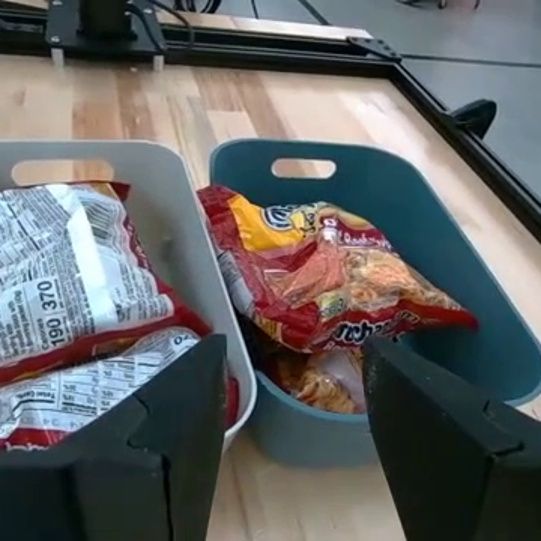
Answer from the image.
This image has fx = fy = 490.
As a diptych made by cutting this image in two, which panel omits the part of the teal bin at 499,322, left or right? left
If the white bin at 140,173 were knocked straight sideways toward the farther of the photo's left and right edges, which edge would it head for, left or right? right
